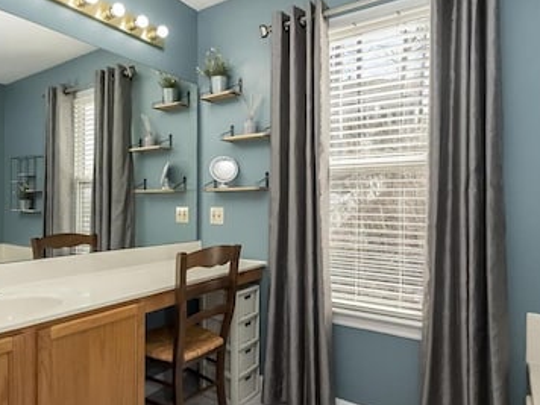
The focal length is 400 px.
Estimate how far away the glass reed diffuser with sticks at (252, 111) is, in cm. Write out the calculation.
Opposite edges: (253, 94), (251, 134)
Real size ≈ 24.8 cm
Size in the image = √((253 − 251)² + (134 − 94)²) = 40 px
Depth = focal length × real size ÷ size in the image = 400 × 24.8 ÷ 40 = 248.0 cm
